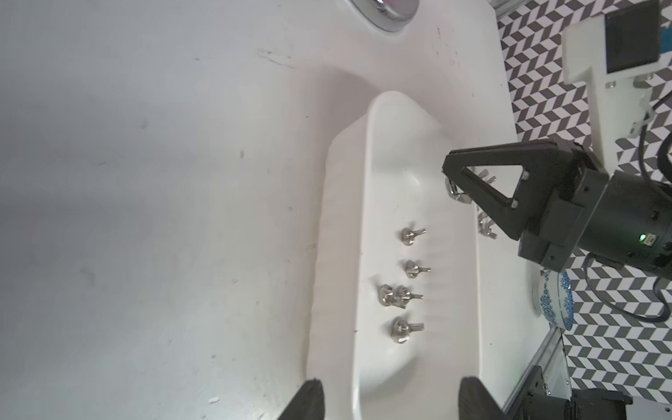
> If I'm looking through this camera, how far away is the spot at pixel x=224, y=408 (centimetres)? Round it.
about 18 cm
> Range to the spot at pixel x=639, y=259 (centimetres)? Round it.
about 17 cm
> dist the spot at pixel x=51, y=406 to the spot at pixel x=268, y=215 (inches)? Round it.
about 5 in
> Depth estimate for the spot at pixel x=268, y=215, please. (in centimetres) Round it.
about 22 cm
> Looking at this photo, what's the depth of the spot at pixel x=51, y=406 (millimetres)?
about 141 mm
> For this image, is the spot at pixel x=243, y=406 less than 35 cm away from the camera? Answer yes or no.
yes
